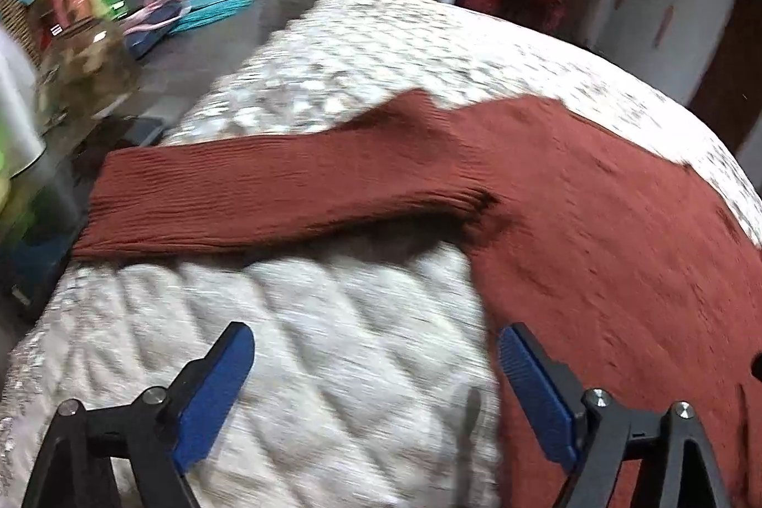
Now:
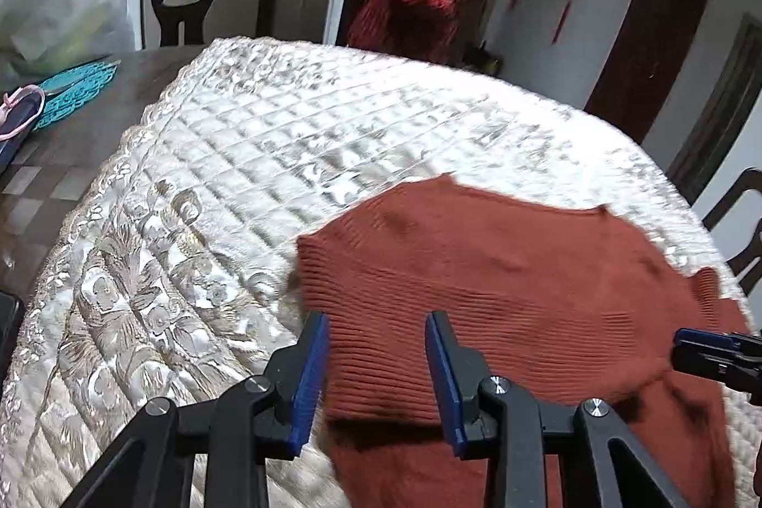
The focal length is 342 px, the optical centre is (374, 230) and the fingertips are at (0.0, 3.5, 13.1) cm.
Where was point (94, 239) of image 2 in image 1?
[253, 90]
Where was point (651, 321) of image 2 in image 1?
[725, 262]
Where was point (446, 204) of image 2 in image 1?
[559, 117]
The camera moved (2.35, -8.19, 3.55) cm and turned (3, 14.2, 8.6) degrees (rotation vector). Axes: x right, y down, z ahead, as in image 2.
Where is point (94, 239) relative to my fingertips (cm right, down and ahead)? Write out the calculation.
Match in image 1: (253, 90)
Lens distortion: too large to triangulate
Depth ≈ 17.3 cm
Right of the camera ≈ -18.9 cm
Down from the camera ≈ 0.6 cm
From the fingertips = (right, down, depth) − fingertips = (-18.9, 0.6, 17.3) − (0.0, 3.5, 13.1) = (-18.9, -2.9, 4.2) cm
Is that point where the fingertips would close? no
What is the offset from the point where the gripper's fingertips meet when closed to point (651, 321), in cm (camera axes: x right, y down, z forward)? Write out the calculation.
Match in image 1: (725, 262)
Lens distortion: too large to triangulate
Depth ≈ 21.0 cm
Right of the camera ≈ 23.5 cm
Down from the camera ≈ 7.7 cm
From the fingertips = (right, down, depth) − fingertips = (23.5, 7.7, 21.0) − (0.0, 3.5, 13.1) = (23.5, 4.2, 7.9) cm
Is that point where the fingertips would close? no
